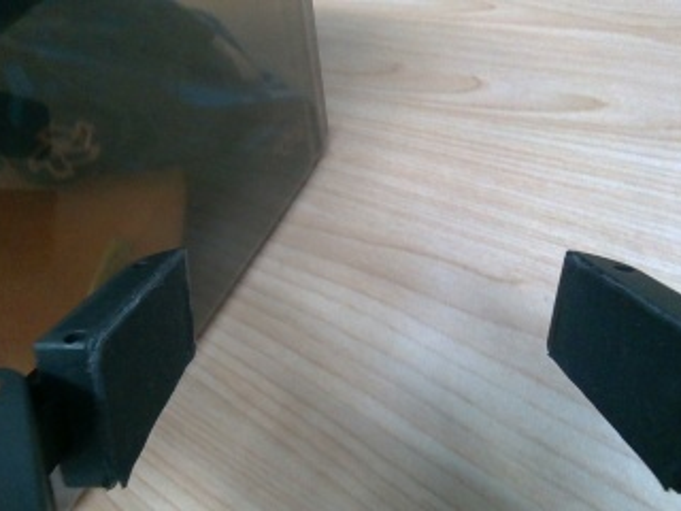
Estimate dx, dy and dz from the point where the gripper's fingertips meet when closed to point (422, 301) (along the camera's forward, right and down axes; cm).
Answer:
(4.2, 2.2, 0.7)

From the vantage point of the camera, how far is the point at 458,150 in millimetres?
191

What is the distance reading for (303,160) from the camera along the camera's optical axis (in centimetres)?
18.9

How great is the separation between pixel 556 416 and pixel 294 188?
12.2cm

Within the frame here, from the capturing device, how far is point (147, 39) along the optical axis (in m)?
0.095

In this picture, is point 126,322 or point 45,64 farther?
point 45,64

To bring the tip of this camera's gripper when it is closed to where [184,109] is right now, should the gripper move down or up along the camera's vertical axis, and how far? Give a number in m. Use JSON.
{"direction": "up", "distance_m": 0.050}

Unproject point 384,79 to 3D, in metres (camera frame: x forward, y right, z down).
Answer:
(0.226, 0.021, -0.086)

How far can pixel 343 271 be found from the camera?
16.6 centimetres

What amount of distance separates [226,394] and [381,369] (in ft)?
0.166

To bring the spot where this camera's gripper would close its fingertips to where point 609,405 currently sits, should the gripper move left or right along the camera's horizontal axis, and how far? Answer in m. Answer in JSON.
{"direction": "right", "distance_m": 0.043}

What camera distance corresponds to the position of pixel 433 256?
6.45 inches

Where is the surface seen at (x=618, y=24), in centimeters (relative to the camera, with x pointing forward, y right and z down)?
(22.0, 13.0, -10.8)

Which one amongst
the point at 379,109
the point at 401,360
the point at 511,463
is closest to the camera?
the point at 511,463

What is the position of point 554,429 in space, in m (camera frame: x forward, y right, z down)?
(0.126, 0.058, 0.047)

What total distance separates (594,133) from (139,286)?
0.585ft

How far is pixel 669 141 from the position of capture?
0.574 feet

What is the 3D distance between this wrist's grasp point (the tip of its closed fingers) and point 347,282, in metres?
0.051

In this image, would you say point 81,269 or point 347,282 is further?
point 347,282

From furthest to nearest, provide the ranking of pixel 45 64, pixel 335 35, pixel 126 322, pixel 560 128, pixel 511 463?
1. pixel 335 35
2. pixel 560 128
3. pixel 511 463
4. pixel 45 64
5. pixel 126 322

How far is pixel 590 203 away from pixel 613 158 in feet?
0.079

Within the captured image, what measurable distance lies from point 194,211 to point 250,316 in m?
0.044

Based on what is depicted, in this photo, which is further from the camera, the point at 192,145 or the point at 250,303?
the point at 250,303

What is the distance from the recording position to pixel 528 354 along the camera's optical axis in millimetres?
139

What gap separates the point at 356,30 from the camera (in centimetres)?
25.6

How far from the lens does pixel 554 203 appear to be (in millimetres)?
168

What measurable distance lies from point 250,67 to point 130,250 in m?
0.073
